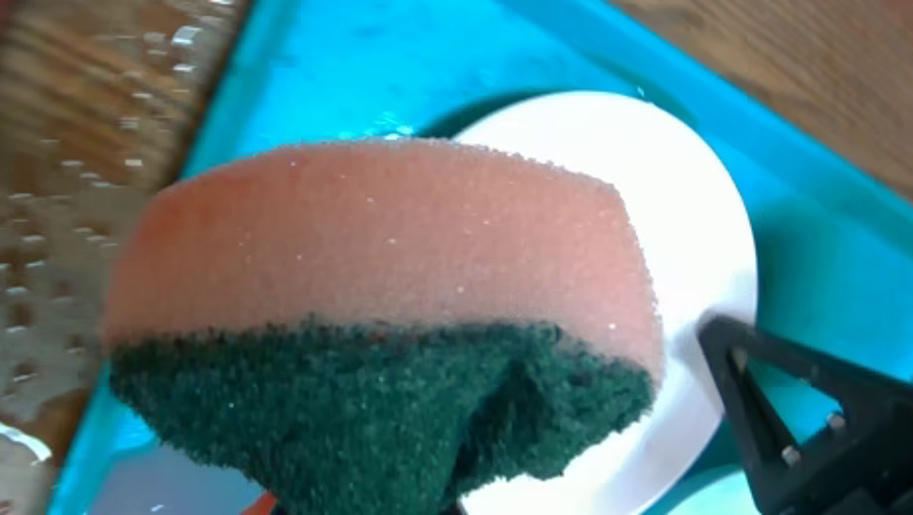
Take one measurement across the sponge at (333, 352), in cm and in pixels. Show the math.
Actual size: about 5.3 cm
Edges: (192, 455), (578, 176)
Size in pixels = sqrt((578 - 192)^2 + (455 - 176)^2) = 476 px
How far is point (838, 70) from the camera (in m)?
0.299
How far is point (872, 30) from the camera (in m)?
0.301
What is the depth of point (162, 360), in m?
0.066
